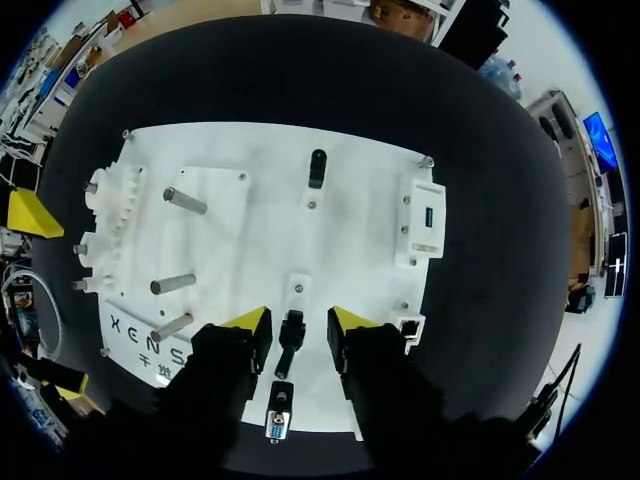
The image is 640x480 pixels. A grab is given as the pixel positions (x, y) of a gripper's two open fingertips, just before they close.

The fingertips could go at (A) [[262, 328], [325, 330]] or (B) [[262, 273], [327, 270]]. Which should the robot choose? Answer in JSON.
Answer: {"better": "A", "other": "misses"}

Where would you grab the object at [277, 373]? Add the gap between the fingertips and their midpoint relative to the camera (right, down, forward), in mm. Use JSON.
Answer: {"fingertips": [[263, 330], [323, 334]], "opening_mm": 35, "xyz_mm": [-9, 57, 112]}

